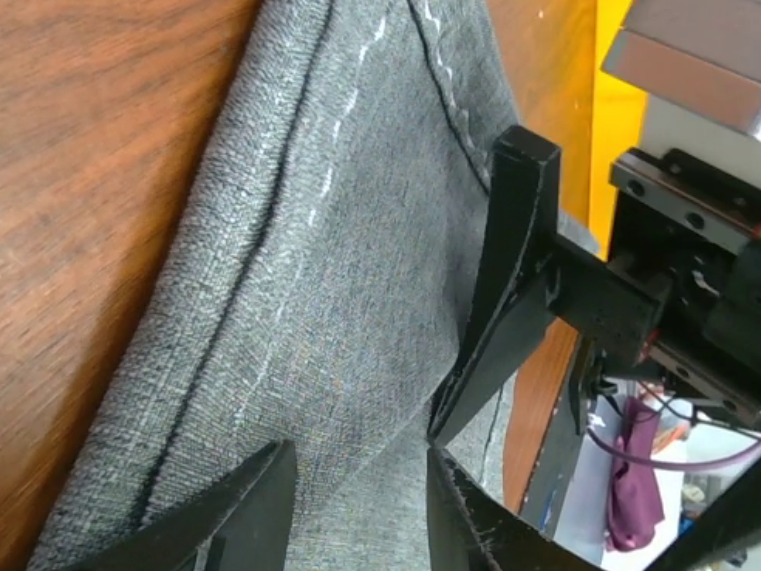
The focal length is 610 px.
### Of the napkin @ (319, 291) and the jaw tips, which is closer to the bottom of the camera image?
the jaw tips

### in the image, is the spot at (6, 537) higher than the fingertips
no

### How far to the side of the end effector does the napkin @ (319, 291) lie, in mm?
9 left

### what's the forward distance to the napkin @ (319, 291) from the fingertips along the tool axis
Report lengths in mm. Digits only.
35

